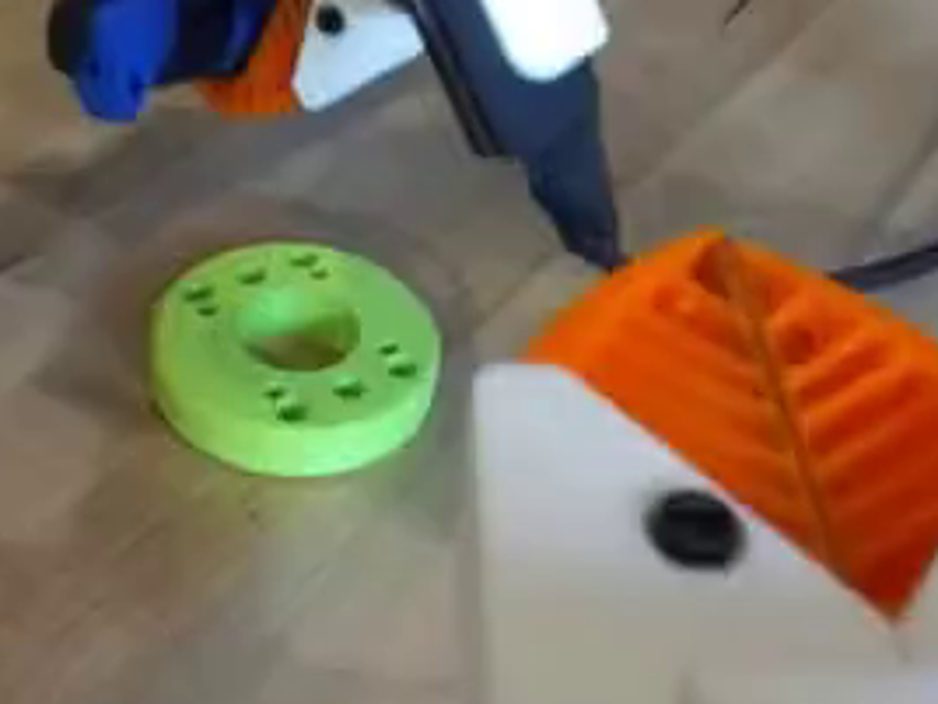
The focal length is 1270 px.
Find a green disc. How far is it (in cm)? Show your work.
Position in the image: (295, 337)
Edges: (152, 359), (439, 359)
Apparent size = 439 - 152 = 287 px
Physical size ≈ 8.5 cm
Distance = focal length · physical size / apparent size = 1270 · 8.5 / 287 = 37.6 cm
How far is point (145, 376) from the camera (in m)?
0.39
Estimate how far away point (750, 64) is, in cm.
61.3
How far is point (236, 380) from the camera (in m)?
0.37
